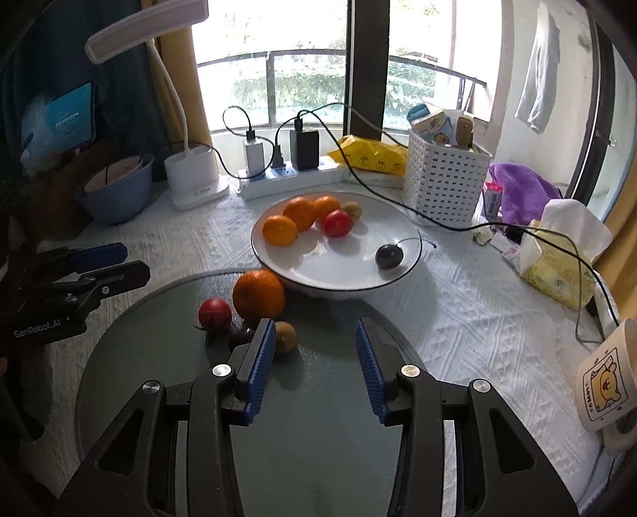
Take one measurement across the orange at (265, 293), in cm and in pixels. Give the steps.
Real span ≈ 4.3 cm
Edge pixels: (234, 307), (283, 286)
Span in pixels = √((283 − 234)² + (307 − 286)²) = 53 px
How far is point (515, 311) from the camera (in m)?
0.20
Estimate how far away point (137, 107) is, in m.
0.30
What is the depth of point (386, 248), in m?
0.23
